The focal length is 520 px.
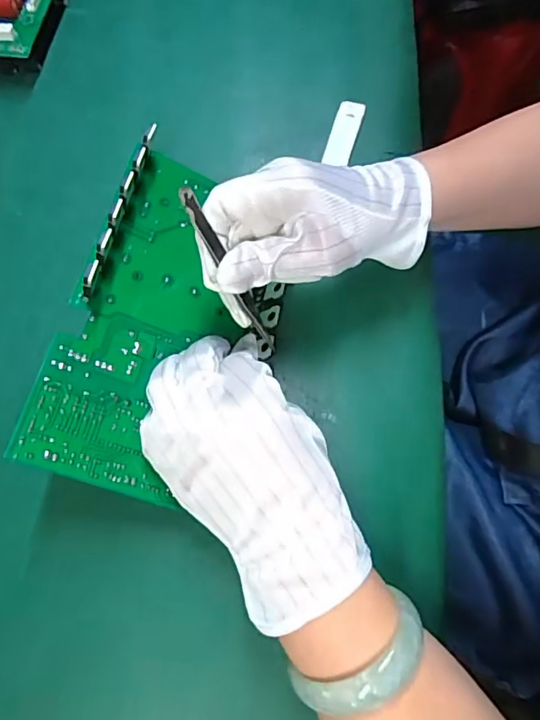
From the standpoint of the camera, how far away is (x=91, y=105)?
17.20 inches

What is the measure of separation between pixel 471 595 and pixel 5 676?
0.322 metres

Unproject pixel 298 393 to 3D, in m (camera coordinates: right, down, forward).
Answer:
(0.015, 0.021, 0.349)

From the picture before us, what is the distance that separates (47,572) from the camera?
0.310 m

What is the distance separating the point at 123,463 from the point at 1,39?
394 mm

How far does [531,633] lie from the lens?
39.8 cm

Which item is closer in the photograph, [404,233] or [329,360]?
[404,233]

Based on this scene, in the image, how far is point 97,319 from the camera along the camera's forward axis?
300 mm

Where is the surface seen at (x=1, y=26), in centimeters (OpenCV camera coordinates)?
(-23.4, -28.8, 40.9)

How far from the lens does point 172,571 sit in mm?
323

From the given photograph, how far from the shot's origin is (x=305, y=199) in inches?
10.56

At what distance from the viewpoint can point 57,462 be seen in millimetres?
264

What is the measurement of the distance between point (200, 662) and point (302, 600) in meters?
0.102

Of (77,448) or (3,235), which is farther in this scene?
(3,235)

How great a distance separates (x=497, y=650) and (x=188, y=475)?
0.304m

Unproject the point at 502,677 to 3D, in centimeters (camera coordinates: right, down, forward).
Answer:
(17.4, 24.2, 43.5)

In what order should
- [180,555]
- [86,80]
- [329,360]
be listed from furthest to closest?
1. [86,80]
2. [329,360]
3. [180,555]

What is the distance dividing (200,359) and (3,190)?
0.253 metres

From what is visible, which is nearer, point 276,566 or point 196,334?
point 276,566

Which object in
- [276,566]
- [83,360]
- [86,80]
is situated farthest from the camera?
[86,80]

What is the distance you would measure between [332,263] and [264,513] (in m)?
0.137

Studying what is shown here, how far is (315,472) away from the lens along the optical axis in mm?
262

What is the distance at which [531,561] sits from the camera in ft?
1.300
